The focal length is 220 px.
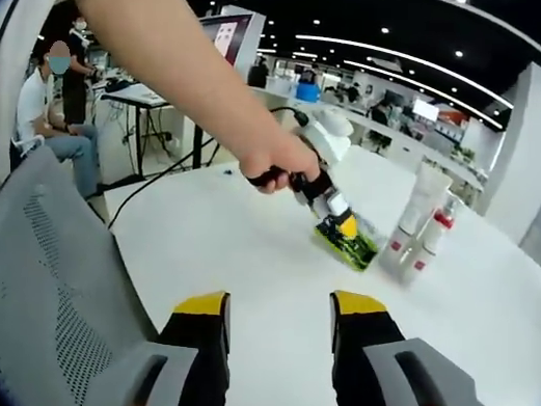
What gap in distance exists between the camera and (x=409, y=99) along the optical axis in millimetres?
3961

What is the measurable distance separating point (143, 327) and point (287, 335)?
167 millimetres

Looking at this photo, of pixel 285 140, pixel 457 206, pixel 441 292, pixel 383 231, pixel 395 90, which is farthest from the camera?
pixel 395 90

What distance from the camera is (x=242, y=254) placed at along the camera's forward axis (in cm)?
32.8

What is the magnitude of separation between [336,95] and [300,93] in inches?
71.24

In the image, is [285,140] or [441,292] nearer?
[285,140]

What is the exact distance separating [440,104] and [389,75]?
1459 millimetres

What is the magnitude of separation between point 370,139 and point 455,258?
10.928ft

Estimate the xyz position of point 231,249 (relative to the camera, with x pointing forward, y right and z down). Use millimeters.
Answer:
(331, -61, 72)

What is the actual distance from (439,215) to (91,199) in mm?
1959

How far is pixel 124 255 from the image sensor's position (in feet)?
0.847

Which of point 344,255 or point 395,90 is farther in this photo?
point 395,90

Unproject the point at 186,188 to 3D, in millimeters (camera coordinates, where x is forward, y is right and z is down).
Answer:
(443, -179, -30)

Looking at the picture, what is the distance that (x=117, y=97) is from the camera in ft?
1.346

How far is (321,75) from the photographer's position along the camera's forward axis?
4.574m

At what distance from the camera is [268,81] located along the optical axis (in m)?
3.184

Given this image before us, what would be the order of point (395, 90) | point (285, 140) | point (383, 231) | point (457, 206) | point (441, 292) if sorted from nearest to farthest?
point (285, 140) < point (457, 206) < point (441, 292) < point (383, 231) < point (395, 90)

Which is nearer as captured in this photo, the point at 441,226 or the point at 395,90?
the point at 441,226

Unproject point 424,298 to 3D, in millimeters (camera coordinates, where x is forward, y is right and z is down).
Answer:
(300, 277, 177)

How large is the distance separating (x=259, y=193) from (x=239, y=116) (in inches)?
12.24

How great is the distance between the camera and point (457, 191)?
3418 millimetres

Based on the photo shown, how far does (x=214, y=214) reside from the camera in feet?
1.292

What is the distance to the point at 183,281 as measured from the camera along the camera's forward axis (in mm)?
259
